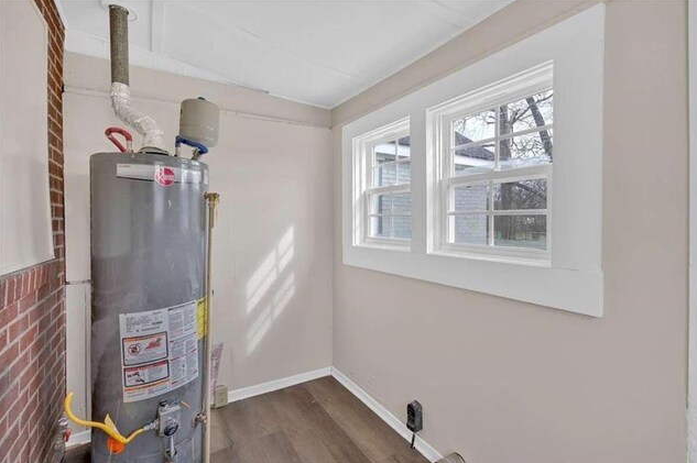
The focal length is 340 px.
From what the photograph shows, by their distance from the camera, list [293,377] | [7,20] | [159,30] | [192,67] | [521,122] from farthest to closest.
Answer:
[293,377] > [192,67] > [159,30] > [521,122] > [7,20]

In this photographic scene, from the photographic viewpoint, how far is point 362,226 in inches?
106

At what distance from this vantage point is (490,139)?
1703mm

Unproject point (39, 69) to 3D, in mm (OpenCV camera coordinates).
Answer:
(-1322, -691, 1452)

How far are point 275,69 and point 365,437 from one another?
2.45m

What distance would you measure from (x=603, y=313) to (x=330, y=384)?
7.00 feet

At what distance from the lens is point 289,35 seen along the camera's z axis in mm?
1883

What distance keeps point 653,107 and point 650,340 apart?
2.48 ft

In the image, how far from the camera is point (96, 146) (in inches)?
81.5

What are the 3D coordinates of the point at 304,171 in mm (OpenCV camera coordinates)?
(-366, -504, 2817)

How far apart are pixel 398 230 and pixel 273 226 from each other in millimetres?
986

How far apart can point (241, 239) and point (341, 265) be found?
32.9 inches

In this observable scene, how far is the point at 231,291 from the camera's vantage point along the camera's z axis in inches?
99.3

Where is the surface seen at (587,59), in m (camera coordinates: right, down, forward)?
(0.87, -0.63, 1.23)

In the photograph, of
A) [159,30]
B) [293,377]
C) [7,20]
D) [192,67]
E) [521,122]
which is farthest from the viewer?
[293,377]

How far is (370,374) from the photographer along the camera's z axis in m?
2.47

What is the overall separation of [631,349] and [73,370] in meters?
2.77

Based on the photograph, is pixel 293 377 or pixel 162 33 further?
pixel 293 377

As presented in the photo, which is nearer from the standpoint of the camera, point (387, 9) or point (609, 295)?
point (609, 295)

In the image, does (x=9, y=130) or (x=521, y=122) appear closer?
(x=9, y=130)

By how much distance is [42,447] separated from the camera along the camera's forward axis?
1.38 metres

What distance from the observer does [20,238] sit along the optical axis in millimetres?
1193

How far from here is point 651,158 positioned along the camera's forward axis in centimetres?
109
